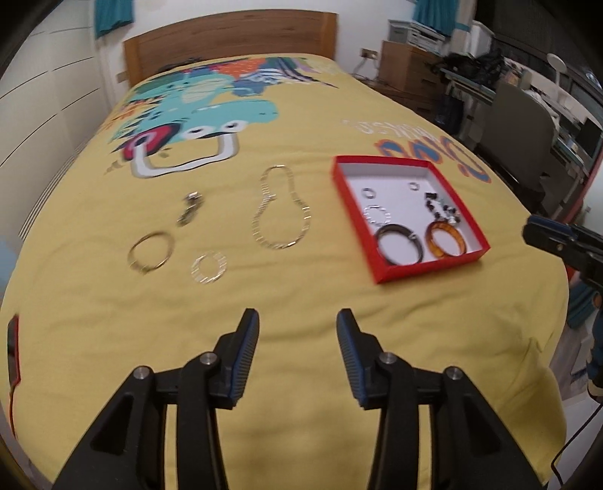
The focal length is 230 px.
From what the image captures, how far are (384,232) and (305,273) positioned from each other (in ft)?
0.424

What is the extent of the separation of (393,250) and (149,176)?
455mm

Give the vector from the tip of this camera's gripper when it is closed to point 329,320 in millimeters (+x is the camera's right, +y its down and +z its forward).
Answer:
(33, 34, 102)

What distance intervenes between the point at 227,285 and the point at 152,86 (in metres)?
1.398

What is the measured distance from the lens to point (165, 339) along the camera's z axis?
0.214 meters

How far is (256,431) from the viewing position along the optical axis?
16.8 centimetres

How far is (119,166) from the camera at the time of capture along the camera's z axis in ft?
1.350

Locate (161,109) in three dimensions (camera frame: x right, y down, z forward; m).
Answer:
(-0.525, -0.555, 0.643)

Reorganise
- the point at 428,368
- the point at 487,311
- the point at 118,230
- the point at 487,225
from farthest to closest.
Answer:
the point at 487,225 > the point at 118,230 > the point at 487,311 > the point at 428,368

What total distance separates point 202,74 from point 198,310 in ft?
4.338

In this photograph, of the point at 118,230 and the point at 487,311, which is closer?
the point at 487,311

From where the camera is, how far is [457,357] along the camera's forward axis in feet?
0.645

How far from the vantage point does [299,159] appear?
0.390 m

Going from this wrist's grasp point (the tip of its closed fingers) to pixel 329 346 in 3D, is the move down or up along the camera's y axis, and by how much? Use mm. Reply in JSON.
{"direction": "down", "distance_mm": 58}

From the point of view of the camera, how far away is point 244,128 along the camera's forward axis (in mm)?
470

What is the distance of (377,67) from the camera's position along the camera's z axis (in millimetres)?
1443

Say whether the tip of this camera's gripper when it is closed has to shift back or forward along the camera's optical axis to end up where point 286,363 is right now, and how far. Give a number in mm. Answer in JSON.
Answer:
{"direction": "forward", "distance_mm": 79}

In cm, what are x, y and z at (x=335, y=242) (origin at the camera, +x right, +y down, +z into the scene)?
(4.6, -1.4, 29.0)

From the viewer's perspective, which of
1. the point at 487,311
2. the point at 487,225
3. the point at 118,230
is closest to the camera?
the point at 487,311

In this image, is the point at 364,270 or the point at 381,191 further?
the point at 381,191

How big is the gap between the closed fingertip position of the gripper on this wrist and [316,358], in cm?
10.7

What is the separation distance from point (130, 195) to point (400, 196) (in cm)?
48.8

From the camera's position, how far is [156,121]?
0.554 meters

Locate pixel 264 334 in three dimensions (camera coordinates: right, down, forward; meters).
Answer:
(-0.035, 0.082, 0.225)

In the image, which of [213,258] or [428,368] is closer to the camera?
[428,368]

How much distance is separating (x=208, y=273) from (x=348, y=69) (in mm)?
2022

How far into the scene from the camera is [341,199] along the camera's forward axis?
333mm
